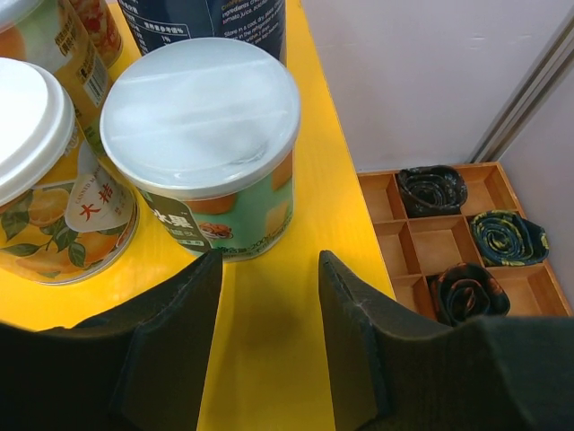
How far sideways must you move the gripper to be aligned with the dark can @ column 160, row 22?
Options: left by 4 cm | right by 4 cm
left by 4 cm

Looking down the gripper's axis, how far ahead of the tips is the dark can @ column 160, row 22?
Options: 6 cm | 23 cm | 11 cm | 3 cm
6 cm

In a straight line, how far is the green white-lidded can @ column 202, row 116 from the fingertips?
Options: 4 cm | 2 cm | 11 cm | 7 cm
7 cm

